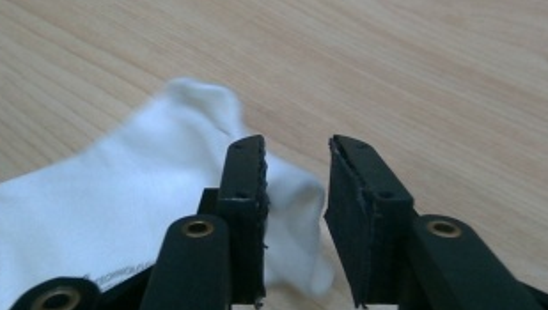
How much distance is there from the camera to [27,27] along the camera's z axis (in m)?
0.230

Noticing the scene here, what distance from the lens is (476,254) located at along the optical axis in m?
0.064

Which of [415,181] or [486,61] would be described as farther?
[486,61]

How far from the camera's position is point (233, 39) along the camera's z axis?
0.668 feet

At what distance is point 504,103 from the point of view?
0.542 feet

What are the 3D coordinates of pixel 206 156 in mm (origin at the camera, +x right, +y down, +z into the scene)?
(-28, 1, 161)

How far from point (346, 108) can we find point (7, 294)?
150 mm

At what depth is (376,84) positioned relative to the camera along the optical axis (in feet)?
0.584

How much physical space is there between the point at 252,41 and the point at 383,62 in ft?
0.223

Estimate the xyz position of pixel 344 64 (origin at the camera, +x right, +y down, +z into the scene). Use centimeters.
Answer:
(3.4, -4.4, 18.6)

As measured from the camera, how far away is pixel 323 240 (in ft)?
0.463

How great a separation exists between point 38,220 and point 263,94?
0.368 ft

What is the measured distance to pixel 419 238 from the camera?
0.069 m

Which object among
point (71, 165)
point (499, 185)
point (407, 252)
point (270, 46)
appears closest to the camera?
point (407, 252)

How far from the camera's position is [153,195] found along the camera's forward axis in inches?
6.19

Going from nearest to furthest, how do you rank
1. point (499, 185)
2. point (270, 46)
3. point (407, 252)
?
point (407, 252) < point (499, 185) < point (270, 46)

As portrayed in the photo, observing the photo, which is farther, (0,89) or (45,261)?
(0,89)

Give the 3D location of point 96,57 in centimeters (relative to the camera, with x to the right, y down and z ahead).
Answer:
(-9.8, -5.4, 20.9)

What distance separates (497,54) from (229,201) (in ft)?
0.536

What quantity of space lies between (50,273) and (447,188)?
0.153 m

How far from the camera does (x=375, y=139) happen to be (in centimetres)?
16.3

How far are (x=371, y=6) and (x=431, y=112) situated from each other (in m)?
0.074

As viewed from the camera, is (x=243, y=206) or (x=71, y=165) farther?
(x=71, y=165)
